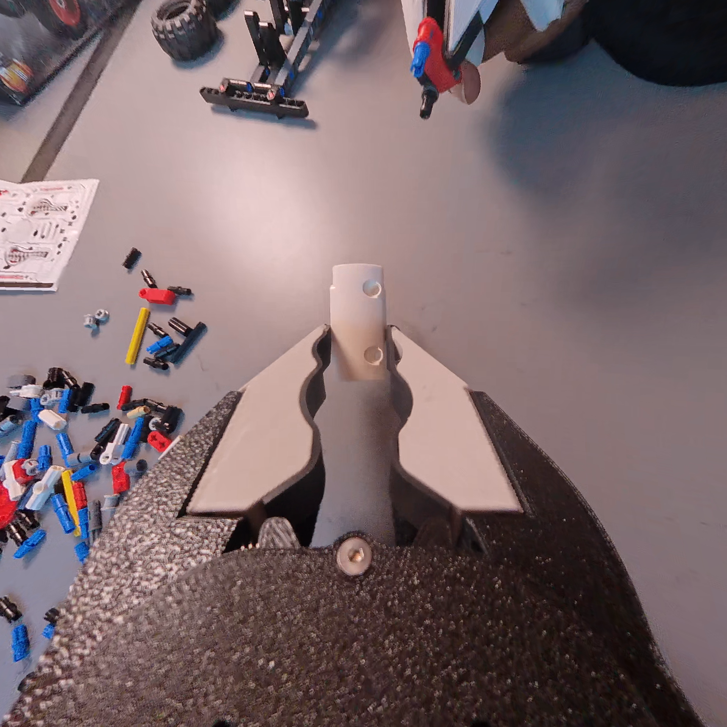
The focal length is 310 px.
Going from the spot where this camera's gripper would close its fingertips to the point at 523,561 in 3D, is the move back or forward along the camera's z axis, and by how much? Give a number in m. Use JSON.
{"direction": "back", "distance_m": 0.098}

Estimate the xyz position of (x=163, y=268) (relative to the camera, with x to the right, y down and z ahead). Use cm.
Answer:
(-14.5, -6.9, 22.1)

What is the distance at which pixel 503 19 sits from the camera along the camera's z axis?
16.9 centimetres

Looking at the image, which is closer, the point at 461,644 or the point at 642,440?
the point at 461,644

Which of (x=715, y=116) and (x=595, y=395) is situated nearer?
(x=595, y=395)

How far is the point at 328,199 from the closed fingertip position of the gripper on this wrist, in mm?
116

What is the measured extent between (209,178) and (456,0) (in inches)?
7.96

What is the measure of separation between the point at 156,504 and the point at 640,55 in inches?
12.69

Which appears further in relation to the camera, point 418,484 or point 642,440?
point 642,440

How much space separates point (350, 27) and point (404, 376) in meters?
0.325

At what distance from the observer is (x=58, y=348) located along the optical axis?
21.8cm

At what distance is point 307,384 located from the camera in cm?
9.8

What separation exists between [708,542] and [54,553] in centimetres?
32.0

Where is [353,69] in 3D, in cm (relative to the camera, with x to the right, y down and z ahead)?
(-0.8, -23.2, 24.1)

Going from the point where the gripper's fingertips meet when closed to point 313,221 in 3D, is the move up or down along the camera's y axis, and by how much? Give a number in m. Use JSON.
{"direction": "up", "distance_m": 0.082}

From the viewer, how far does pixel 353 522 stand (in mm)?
150

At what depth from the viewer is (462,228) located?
0.604 feet

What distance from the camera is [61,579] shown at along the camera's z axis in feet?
0.554

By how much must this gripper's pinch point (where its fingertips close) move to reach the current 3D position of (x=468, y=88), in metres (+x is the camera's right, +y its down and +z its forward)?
(0.055, -0.130, 0.008)

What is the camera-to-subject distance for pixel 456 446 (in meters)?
0.077

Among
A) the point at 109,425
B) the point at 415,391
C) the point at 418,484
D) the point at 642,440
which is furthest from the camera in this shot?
the point at 109,425

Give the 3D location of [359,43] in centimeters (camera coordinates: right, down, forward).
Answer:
(-0.3, -26.0, 24.8)

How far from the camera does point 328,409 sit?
0.169 metres

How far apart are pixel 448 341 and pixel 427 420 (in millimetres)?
90

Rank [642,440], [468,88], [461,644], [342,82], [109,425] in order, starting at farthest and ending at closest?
[342,82] > [109,425] > [468,88] > [642,440] > [461,644]

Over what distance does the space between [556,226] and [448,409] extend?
149 millimetres

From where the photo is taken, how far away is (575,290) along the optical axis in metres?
0.161
